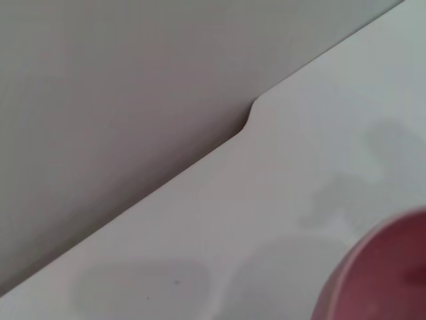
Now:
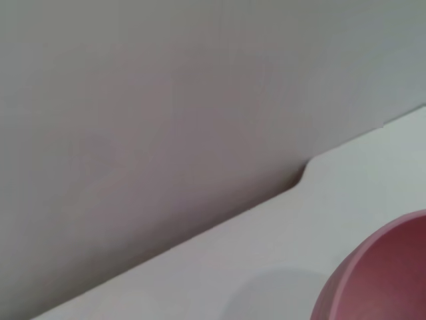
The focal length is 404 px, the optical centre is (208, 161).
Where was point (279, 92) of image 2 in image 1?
[199, 43]
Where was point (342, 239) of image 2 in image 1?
[285, 179]
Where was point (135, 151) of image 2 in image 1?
[49, 134]
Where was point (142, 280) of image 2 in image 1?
[91, 252]
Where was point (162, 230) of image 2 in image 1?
[108, 198]
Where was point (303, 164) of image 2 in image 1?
[248, 105]
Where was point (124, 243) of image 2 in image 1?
[70, 217]
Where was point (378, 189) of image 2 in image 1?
[322, 122]
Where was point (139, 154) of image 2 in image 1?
[55, 136]
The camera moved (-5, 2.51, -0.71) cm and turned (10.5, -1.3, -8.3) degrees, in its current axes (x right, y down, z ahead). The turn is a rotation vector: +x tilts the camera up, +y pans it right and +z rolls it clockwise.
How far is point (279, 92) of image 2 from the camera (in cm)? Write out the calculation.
Match in image 1: (199, 43)
Lens distortion: small
Without the rotation = (199, 43) rotated by (-10.5, 1.3, 8.3) degrees = (220, 120)
Shift in x = 220 - 279 = -59 px
Pixels from centre = 220 - 208 = 12 px
Depth = (focal length × move right - pixels from centre × move ahead) / shift = (404 × (-5) - 12 × (-0.71)) / (-59) = (-2020 - (-8.52)) / (-59) = -2011.48 / (-59) = 34.1 cm
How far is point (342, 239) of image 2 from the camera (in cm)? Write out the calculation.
Match in image 1: (285, 179)
Lens distortion: small
Without the rotation = (285, 179) rotated by (-10.5, 1.3, 8.3) degrees = (288, 267)
Shift in x = 288 - 342 = -54 px
Pixels from centre = 288 - 208 = 80 px
Depth = (focal length × move right - pixels from centre × move ahead) / shift = (404 × (-5) - 80 × (-0.71)) / (-54) = (-2020 - (-56.8)) / (-54) = -1963.2 / (-54) = 36.4 cm
